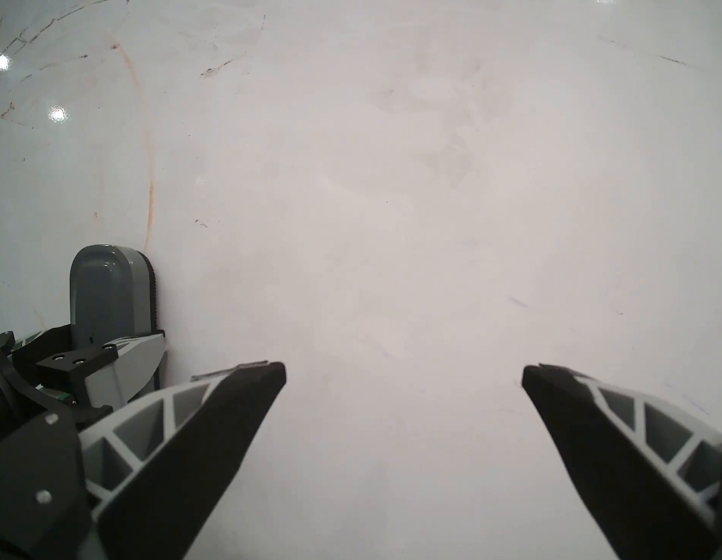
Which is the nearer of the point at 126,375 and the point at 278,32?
the point at 126,375

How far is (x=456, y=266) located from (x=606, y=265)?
3.55 inches

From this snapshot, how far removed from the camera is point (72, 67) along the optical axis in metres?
0.24

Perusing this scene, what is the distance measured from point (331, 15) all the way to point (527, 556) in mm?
375

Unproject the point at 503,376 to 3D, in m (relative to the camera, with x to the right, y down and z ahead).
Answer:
(0.085, 0.059, 0.214)

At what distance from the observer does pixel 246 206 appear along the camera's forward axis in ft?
0.76

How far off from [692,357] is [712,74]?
7.25 inches

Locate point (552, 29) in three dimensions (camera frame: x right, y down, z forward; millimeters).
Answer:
(113, -152, 193)

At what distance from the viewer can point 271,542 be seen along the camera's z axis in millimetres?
247

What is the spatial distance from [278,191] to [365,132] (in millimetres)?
63

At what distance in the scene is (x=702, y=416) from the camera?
0.630ft

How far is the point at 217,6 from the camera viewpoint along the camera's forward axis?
225mm

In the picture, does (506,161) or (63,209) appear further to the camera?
(63,209)

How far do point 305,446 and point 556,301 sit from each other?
18.0cm

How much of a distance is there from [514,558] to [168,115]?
1.226 ft

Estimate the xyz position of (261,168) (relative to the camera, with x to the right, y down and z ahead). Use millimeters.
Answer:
(-62, -68, 228)

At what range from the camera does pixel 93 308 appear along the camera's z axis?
22.4 centimetres

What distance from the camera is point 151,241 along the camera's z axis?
24.3 centimetres

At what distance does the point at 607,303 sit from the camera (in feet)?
0.66

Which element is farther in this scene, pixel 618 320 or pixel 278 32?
pixel 278 32

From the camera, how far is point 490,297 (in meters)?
0.21
